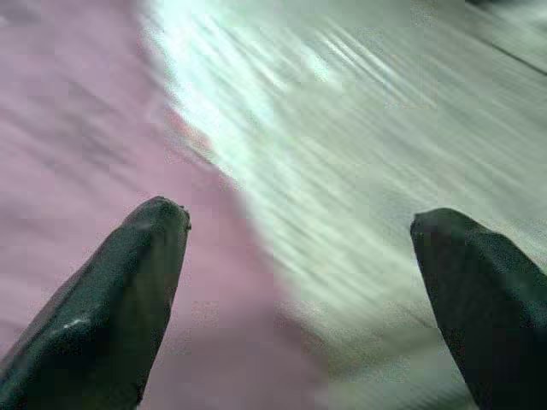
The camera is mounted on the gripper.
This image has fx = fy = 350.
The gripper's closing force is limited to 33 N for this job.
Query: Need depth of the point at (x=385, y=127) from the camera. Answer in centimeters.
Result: 42.6 cm
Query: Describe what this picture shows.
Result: A motion-blurred view between two dark gripper fingers shows a pink, cloth-like area on the left and a pale, streaky surface on the right.
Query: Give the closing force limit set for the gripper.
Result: 33 N
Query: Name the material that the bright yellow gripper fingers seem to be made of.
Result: The gripper fingers are black, not yellow.
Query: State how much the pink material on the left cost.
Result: I can't tell what the pink material cost from a photo.
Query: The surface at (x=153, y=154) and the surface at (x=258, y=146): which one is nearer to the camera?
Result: the surface at (x=153, y=154)
